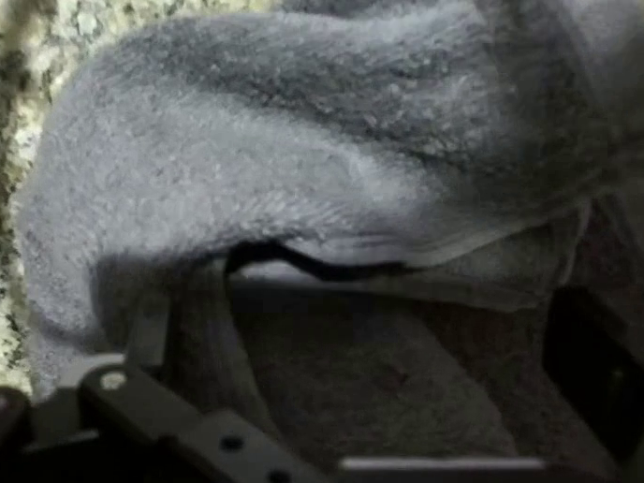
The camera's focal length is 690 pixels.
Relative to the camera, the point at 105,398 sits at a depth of 106 millimeters.
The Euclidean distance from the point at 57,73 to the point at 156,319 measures 160 millimeters.
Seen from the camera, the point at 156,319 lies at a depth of 136 millimeters.
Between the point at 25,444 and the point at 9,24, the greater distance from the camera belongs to the point at 9,24.
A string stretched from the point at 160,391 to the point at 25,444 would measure 22 millimeters.
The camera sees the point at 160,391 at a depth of 109 millimeters.
